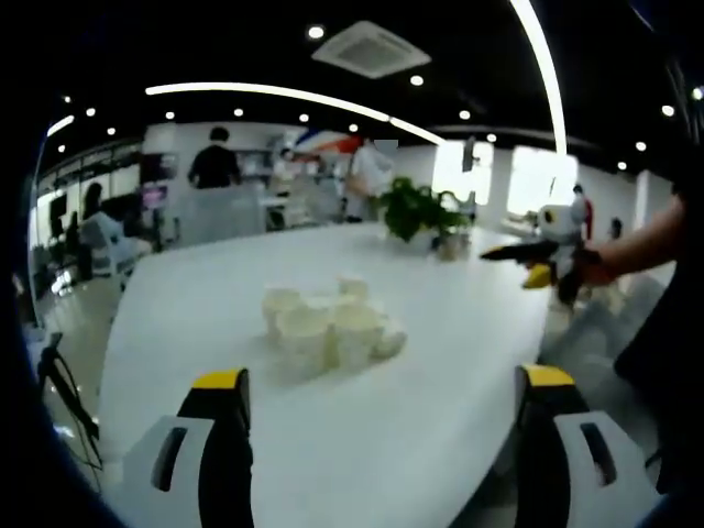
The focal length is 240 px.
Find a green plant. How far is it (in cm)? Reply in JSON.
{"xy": [414, 208], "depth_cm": 81.7}
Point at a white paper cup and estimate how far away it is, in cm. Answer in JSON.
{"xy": [358, 325], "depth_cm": 31.5}
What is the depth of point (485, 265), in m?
0.896
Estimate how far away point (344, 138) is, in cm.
541.3
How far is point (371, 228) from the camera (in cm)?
140.1
